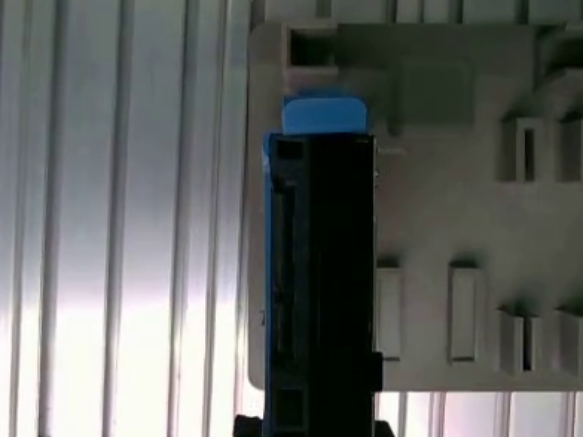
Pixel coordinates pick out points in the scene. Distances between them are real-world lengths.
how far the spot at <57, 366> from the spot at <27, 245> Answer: I'd say 7.6 cm.
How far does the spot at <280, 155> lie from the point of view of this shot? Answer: The camera is 12.9 cm from the spot at <280, 155>.
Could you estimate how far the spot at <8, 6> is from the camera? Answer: Estimated at 35.1 cm.
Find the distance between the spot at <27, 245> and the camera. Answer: I'd say 35.6 cm.
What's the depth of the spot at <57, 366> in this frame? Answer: Close to 35.8 cm.
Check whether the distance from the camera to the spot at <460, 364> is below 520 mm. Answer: yes
